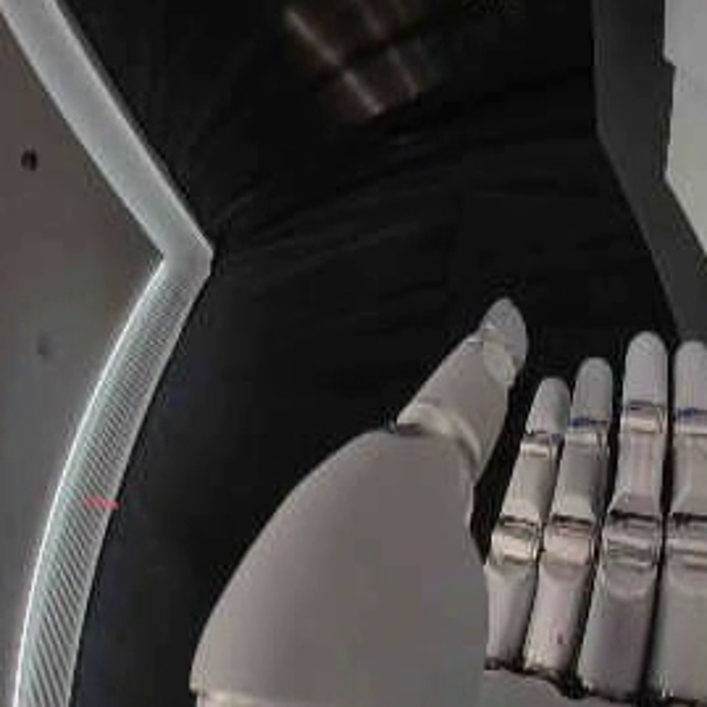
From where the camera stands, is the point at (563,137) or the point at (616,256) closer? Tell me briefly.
Looks like the point at (616,256).
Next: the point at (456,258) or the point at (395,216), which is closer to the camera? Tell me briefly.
Looks like the point at (456,258).
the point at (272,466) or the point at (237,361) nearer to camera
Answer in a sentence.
The point at (272,466) sits closer.
